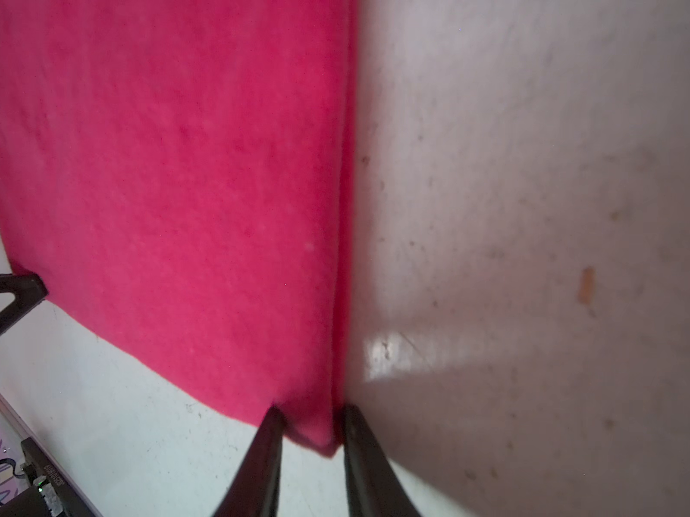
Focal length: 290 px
1. How far is point column 151, row 17 away from point column 195, row 178 in m?
0.04 metres
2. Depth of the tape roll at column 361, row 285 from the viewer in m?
I'd need a view that shows the tape roll, and this one doesn't.
